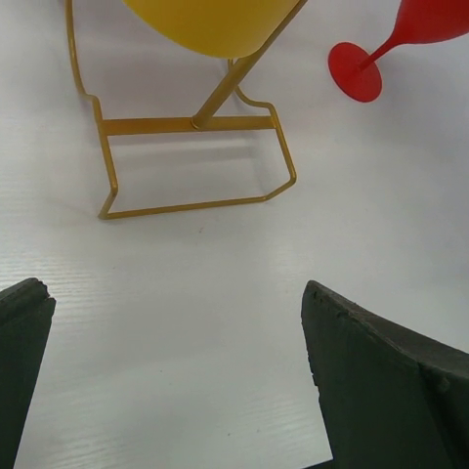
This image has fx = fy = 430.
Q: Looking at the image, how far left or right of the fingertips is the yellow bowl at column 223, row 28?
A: 17 millimetres right
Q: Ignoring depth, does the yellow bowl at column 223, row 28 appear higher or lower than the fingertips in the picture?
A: higher
